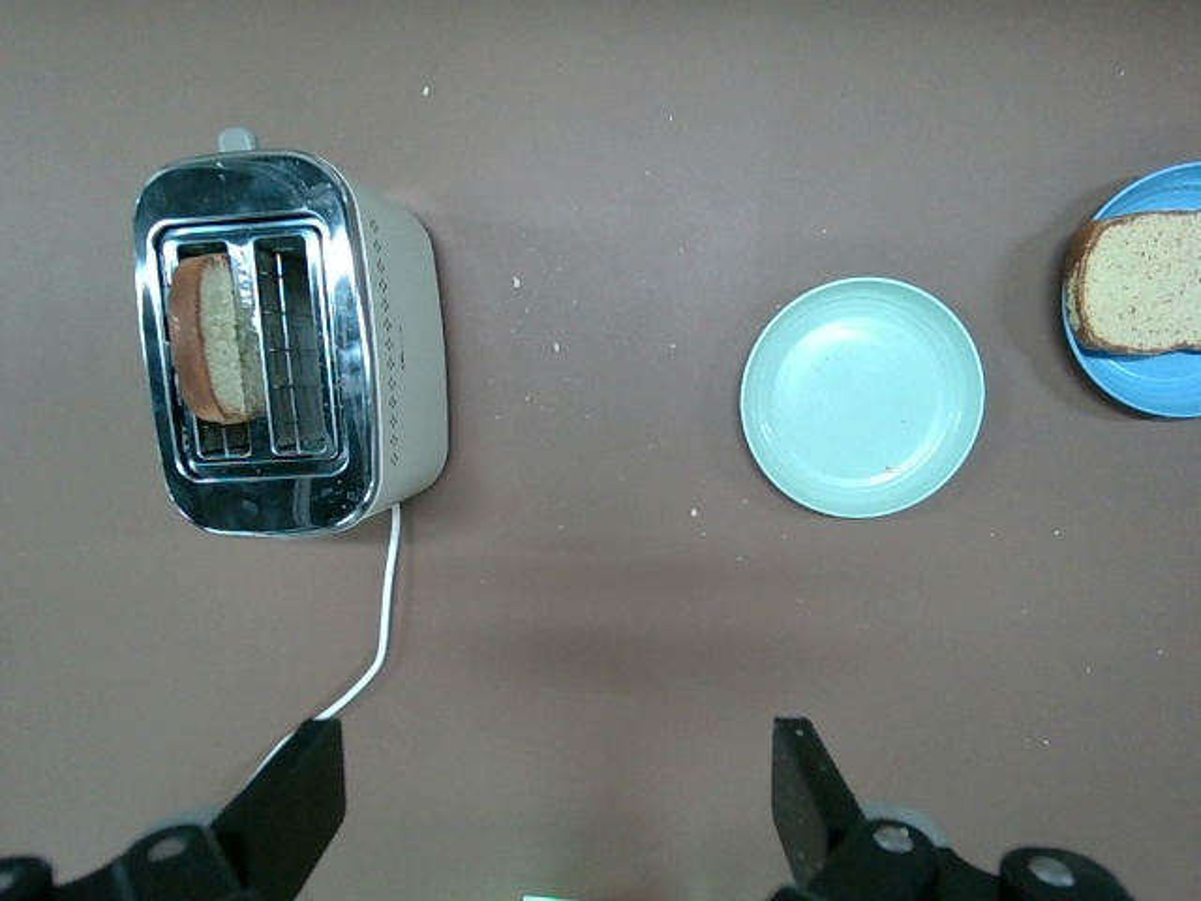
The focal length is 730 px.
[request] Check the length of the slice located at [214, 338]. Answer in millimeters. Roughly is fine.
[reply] 100
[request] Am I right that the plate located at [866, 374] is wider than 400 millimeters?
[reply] No
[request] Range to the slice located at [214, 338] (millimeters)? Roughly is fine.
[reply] 431
